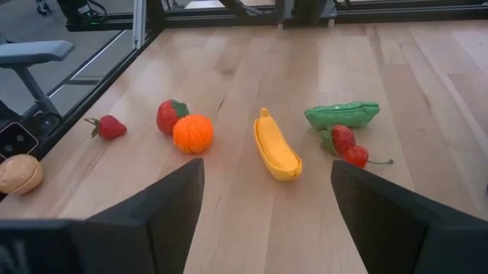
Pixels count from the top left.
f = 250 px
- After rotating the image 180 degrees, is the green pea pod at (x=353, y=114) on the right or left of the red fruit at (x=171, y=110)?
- Left.
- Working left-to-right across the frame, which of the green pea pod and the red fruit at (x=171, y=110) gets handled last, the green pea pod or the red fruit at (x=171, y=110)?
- The green pea pod.
